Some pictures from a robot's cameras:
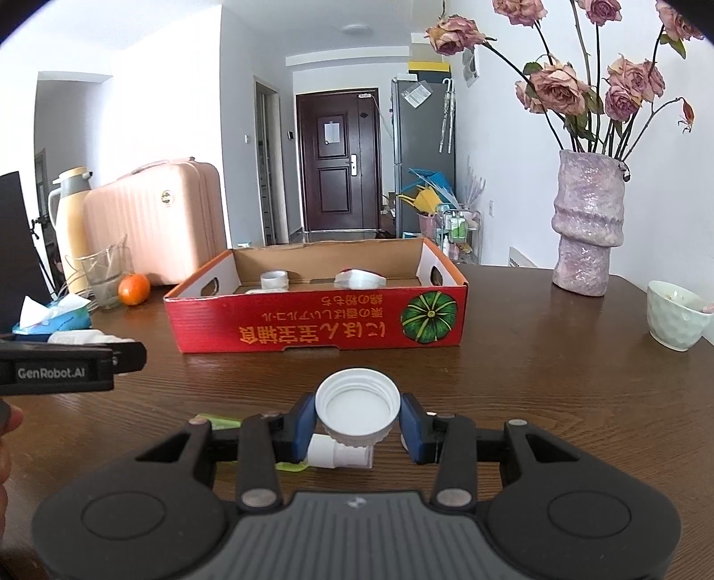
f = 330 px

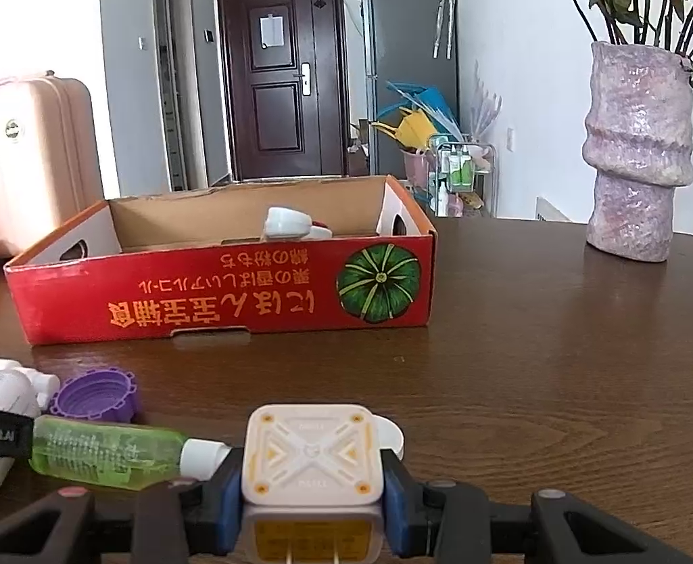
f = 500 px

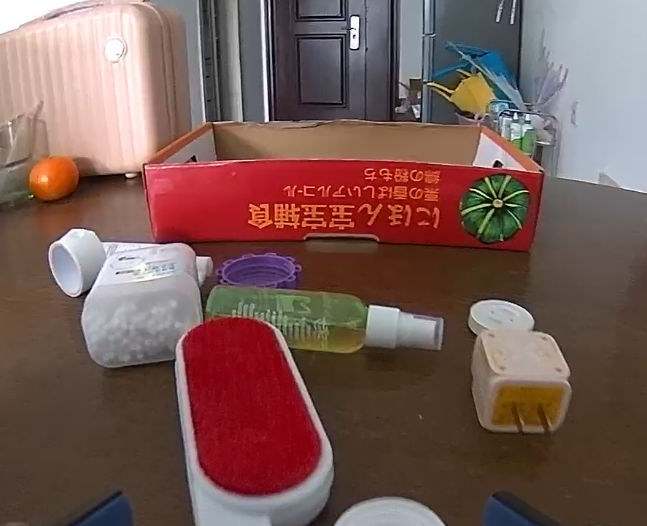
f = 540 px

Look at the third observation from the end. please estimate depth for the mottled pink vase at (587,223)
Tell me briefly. It's about 16.5 in away.
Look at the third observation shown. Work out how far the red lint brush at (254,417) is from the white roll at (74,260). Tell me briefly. I get 8.6 in.
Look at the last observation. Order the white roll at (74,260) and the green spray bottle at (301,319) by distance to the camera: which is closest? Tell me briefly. The green spray bottle, it seems.
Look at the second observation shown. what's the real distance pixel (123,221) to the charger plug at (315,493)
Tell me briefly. 20.3 in or so.
